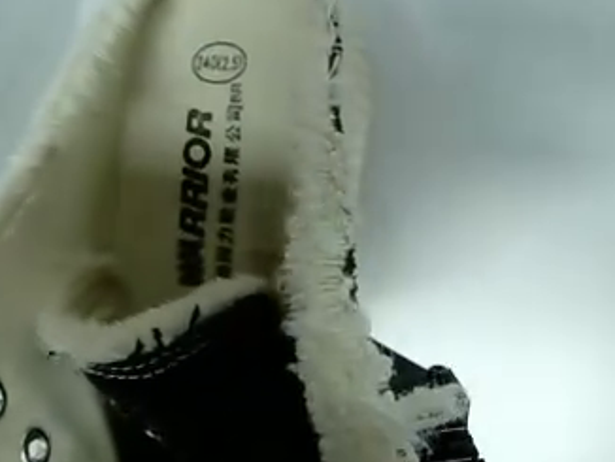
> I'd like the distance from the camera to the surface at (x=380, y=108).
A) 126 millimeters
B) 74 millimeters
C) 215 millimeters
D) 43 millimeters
A
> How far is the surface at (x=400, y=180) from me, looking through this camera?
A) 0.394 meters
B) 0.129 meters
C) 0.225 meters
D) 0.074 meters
B
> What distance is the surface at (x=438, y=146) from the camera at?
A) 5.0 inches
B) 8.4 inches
A
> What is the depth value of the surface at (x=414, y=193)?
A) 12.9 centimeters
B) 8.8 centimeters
A
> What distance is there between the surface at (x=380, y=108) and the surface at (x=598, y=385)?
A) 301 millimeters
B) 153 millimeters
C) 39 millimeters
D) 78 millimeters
B
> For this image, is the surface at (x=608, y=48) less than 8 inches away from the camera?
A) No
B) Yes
B
